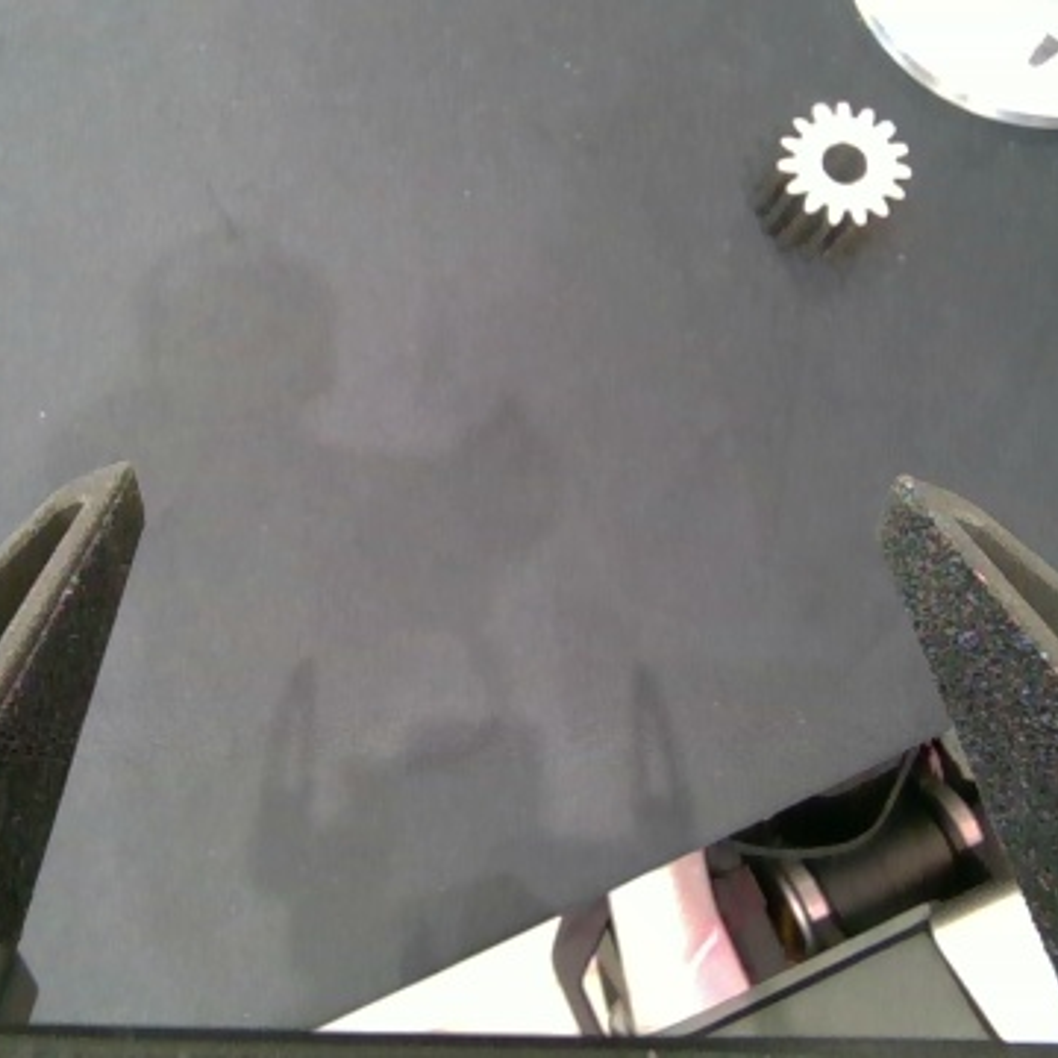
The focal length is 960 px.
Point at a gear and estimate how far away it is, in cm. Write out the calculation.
Location: (833, 186)
Endpoints: (812, 242), (867, 109)
Apparent size = sqrt((867 - 812)^2 + (242 - 109)^2) = 144 px
Physical size ≈ 4.5 cm
Distance from the camera = focal length * physical size / apparent size = 960 * 4.5 / 144 = 30.0 cm
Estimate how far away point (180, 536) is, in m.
0.311
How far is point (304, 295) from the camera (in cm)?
32.4
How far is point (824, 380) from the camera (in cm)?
32.1
